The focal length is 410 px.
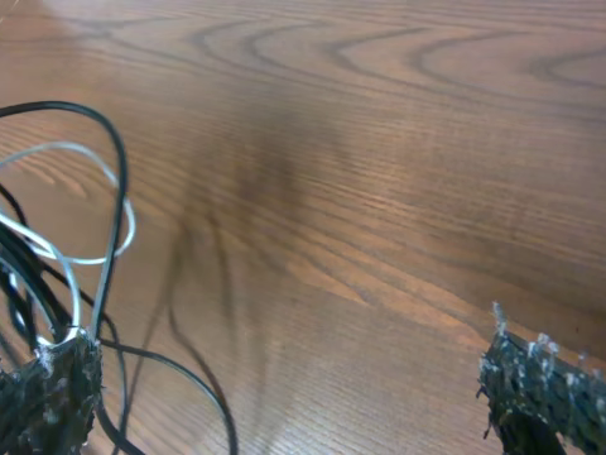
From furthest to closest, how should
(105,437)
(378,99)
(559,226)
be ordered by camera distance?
1. (378,99)
2. (105,437)
3. (559,226)

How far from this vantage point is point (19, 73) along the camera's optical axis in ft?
2.085

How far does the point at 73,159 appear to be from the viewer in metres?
0.492

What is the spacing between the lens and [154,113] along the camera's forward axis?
0.485m

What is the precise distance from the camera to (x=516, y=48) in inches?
14.72

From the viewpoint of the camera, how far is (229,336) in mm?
331

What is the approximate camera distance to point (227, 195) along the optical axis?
1.300ft

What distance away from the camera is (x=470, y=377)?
271 mm

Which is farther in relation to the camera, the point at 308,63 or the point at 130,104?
the point at 130,104

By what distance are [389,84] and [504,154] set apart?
0.130 meters

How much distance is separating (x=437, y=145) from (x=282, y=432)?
0.848 feet

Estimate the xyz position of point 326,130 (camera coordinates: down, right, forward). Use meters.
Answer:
(-0.093, 0.022, 0.396)

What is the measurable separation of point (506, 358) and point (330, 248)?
24.9 cm

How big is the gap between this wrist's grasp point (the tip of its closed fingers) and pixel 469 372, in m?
0.219

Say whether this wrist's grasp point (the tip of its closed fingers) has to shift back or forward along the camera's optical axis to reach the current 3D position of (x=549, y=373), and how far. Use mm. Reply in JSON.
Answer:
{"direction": "back", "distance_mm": 17}

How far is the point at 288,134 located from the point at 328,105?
0.162 feet

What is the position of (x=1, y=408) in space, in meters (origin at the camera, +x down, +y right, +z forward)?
(0.030, -0.050, 0.065)

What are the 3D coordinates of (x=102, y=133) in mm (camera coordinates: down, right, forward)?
(-118, -251, 499)

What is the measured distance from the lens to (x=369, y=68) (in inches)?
16.32

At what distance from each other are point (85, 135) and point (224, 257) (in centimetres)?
29.0

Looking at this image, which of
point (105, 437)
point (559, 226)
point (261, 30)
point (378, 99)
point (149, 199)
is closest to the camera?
point (559, 226)

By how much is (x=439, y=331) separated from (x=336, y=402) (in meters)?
0.087

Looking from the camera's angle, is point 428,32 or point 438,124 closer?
point 438,124

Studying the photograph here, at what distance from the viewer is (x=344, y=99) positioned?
0.407m

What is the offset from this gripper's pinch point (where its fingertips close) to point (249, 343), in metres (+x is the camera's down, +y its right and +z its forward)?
(0.057, -0.038, 0.229)

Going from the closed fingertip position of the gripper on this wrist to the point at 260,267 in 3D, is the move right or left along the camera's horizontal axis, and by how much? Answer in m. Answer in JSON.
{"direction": "left", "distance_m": 0.031}
